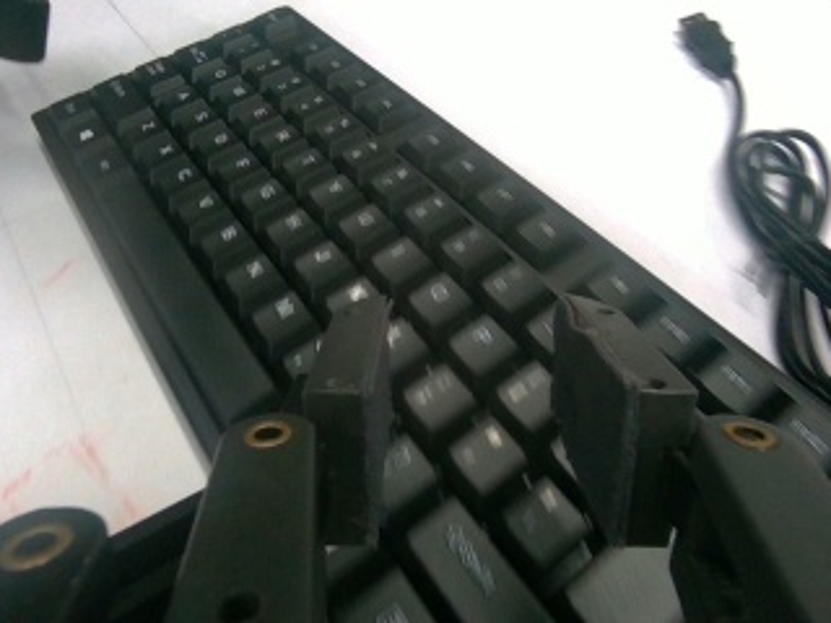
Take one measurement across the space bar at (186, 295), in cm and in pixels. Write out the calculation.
True size ≈ 1.6 cm
Endpoints: (156, 313), (204, 286)
Apparent size = √((204 - 156)² + (313 - 286)²) = 55 px
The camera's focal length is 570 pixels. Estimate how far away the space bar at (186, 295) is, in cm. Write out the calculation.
Depth = focal length × true size / apparent size = 570 × 1.6 / 55 = 16.6 cm
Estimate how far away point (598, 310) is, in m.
0.095
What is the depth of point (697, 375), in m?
0.139
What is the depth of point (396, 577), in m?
0.118
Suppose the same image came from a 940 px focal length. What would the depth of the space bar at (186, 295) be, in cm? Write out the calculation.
Depth = focal length × true size / apparent size = 940 × 1.6 / 55 = 27.3 cm
